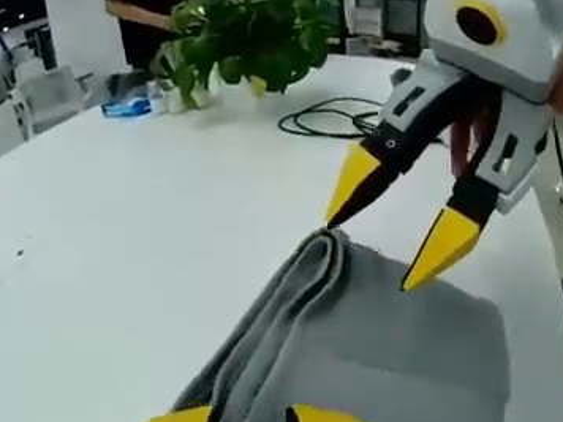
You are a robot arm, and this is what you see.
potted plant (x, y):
<253, 22>
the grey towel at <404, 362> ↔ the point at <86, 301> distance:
274 millimetres
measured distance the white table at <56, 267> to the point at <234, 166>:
276 millimetres
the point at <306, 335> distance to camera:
218 millimetres
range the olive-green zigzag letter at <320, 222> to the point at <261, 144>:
olive-green zigzag letter not found
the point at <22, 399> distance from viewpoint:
171 millimetres
